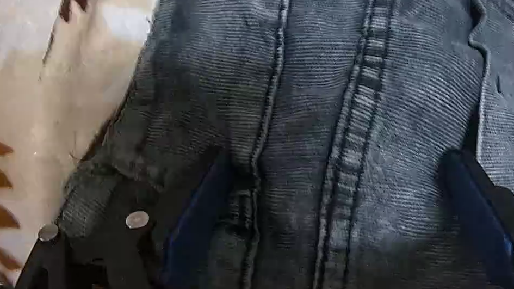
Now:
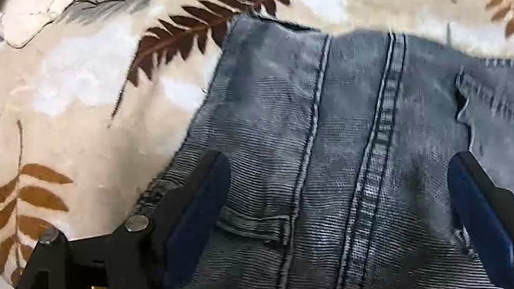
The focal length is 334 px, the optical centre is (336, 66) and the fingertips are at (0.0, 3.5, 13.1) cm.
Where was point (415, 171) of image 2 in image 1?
[411, 128]
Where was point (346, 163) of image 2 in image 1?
[318, 119]
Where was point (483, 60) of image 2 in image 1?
out of view
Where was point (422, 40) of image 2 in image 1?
out of view
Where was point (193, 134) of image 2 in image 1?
[138, 83]
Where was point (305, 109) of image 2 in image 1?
[268, 36]
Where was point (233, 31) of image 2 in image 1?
out of view
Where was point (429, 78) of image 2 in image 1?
out of view
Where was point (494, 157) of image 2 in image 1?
[513, 91]
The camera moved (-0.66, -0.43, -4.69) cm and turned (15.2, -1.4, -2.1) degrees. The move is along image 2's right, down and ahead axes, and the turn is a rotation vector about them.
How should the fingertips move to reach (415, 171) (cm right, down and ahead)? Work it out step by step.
Same point in image 1: (411, 128)
Lens distortion: too large to triangulate
Depth ≈ 14.3 cm
Right of the camera ≈ 3.6 cm
Down from the camera ≈ 4.7 cm
From the fingertips = (right, down, depth) - fingertips = (3.6, 4.7, 14.3) - (0.0, 3.5, 13.1) = (3.6, 1.2, 1.2) cm
Is that point where the fingertips would close? maybe
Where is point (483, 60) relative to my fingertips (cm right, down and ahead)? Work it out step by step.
Same point in image 1: out of view, so can't triangulate
Depth ≈ 25.1 cm
Right of the camera ≈ 11.8 cm
Down from the camera ≈ -0.5 cm
From the fingertips = (right, down, depth) - fingertips = (11.8, -0.5, 25.1) - (0.0, 3.5, 13.1) = (11.8, -4.0, 12.0) cm
Is that point where the fingertips would close? no
